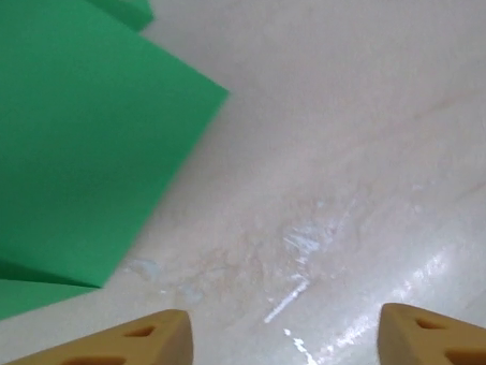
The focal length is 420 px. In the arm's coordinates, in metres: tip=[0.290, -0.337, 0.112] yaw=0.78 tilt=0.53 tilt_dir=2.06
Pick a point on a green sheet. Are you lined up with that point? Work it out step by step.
Green sheet: at (71, 120)
Going straight down, the gripper lands at: (245, 258)
Error right in the picture ~ -0.066 m
Error up in the picture ~ 0.054 m
Picture right, in the arm's axes = (cos(yaw), sin(yaw)) = (cos(0.78), sin(0.78)) = (0.711, 0.703)
Picture up, in the arm's axes = (-sin(yaw), cos(yaw)) = (-0.703, 0.711)
Move = error right * picture right + error up * picture up = -0.066 * (0.711, 0.703) + 0.054 * (-0.703, 0.711) = (-0.085, -0.008) m
New position = tip + move = (0.290, -0.337) + (-0.085, -0.008) = (0.205, -0.345) m
Length of the move = sqrt((-0.085)**2 + (-0.008)**2) = 0.085 m
Lined up (within 0.02 m)? 0.085 >= 0.02, so no
